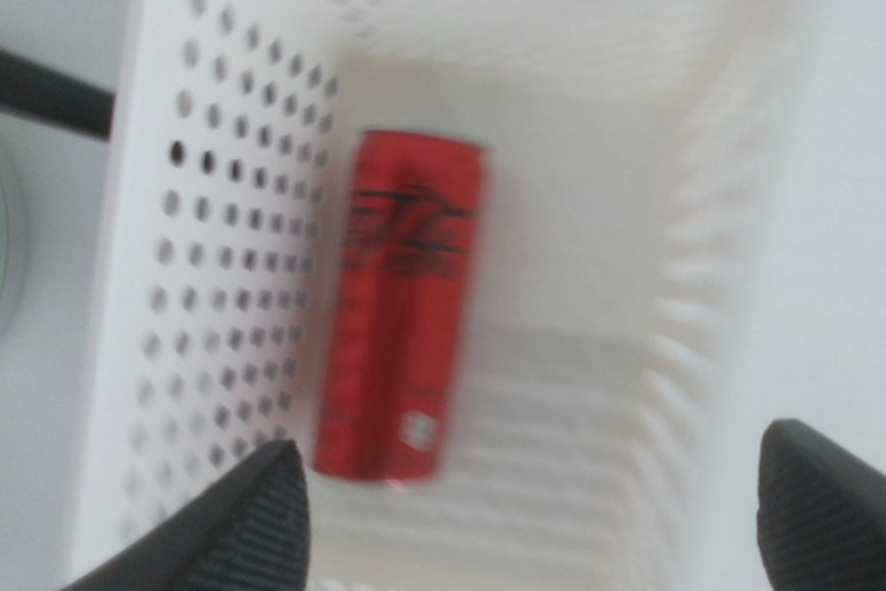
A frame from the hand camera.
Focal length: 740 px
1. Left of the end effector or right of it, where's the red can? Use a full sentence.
The lateral correction needed for the red can is to the left.
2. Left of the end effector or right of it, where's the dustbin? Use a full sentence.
The lateral correction needed for the dustbin is to the left.
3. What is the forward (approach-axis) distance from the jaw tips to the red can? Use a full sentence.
Ignoring sideways offset, the red can is ahead of the fingertips along the gripper's pointing direction by 148 mm.
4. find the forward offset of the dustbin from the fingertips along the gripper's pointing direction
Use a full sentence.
Along the tool axis, the dustbin sits beyond the tool tip by 123 mm.
